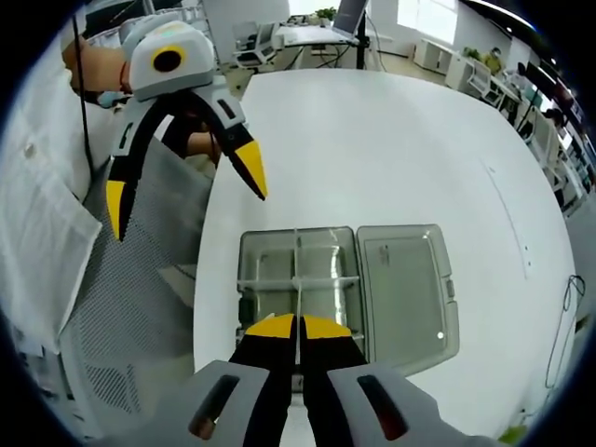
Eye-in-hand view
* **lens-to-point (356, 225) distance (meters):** 0.247
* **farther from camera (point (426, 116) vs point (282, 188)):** point (426, 116)
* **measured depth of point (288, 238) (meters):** 0.213
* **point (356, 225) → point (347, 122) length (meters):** 0.234
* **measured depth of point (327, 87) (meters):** 0.434
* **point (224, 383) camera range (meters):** 0.047
